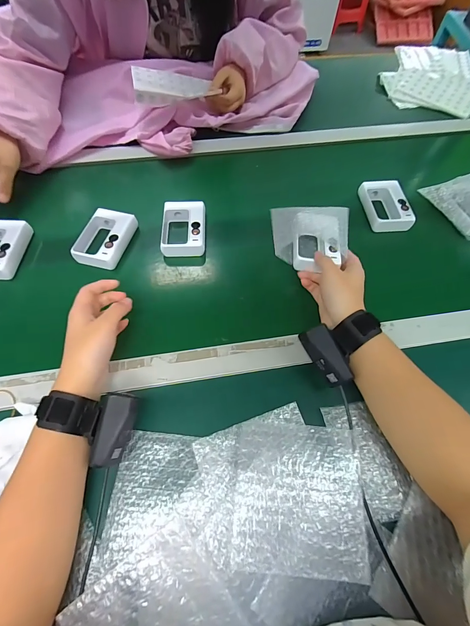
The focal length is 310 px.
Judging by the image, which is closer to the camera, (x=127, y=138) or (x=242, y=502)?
(x=242, y=502)

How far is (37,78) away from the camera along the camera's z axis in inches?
22.30

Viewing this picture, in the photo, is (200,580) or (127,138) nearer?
(200,580)

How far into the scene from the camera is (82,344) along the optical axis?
0.319m

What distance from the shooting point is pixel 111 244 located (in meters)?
0.450

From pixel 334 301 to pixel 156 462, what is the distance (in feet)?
0.896

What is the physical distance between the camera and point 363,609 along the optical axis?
273 mm

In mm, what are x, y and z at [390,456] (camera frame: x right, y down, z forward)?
(168, 156, 333)

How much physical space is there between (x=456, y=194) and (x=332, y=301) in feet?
1.068

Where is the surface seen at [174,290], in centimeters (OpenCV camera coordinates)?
(-8.7, -3.2, 44.4)

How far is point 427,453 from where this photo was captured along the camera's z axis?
0.297m

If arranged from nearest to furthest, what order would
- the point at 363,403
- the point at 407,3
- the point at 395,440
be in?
the point at 395,440
the point at 363,403
the point at 407,3

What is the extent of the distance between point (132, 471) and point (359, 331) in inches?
11.34

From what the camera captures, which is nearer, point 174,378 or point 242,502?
point 242,502

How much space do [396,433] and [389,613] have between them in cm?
15.1

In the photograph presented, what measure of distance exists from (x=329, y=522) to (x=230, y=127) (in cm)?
65.9

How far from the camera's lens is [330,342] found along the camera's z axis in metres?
0.345

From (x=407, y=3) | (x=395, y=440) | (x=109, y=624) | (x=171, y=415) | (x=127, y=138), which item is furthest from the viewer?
(x=407, y=3)

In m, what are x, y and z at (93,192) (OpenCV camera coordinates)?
(-0.304, -0.260, 0.660)

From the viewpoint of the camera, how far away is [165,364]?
38.6 centimetres

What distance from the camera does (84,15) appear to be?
23.30 inches

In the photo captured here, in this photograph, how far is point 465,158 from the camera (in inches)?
47.91

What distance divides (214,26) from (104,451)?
31.44 inches
